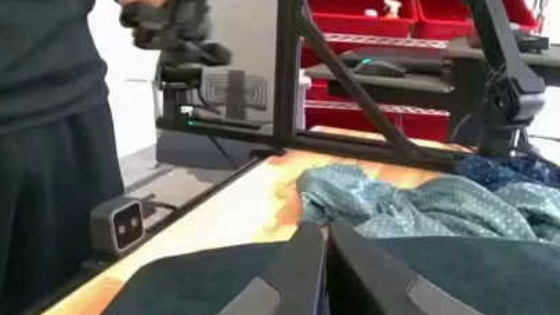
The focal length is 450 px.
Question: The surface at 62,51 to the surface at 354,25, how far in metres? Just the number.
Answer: 2.175

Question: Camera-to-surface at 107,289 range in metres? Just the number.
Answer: 0.376

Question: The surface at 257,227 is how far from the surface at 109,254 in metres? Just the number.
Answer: 0.156

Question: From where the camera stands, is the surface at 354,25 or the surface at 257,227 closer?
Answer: surface at 257,227

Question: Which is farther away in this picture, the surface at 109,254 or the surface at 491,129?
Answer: surface at 491,129

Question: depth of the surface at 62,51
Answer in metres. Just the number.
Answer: 0.399

